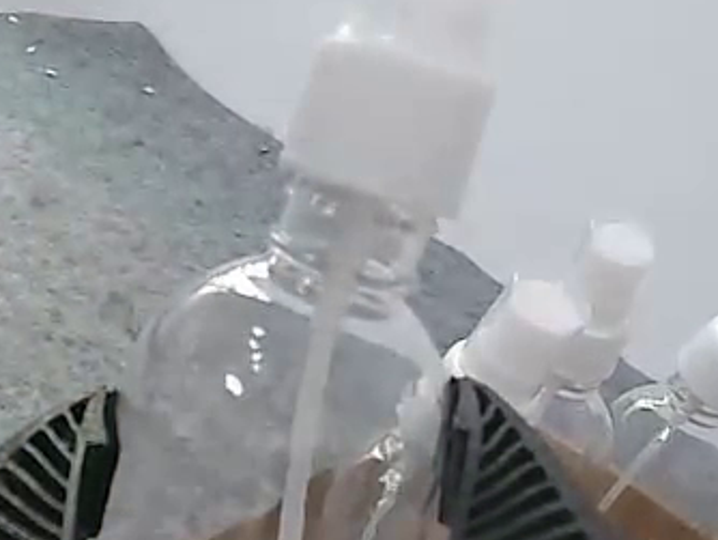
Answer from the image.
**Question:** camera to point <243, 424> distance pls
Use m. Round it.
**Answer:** That's 0.13 m.

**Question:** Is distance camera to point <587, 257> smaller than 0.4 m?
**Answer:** Yes

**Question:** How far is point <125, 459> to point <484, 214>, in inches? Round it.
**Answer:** Best guess: 18 in.

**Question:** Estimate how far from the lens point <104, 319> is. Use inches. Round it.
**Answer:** 17 in.

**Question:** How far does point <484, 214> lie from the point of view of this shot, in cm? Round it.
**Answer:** It's about 58 cm away.

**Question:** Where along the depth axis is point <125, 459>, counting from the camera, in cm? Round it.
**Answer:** About 13 cm from the camera.

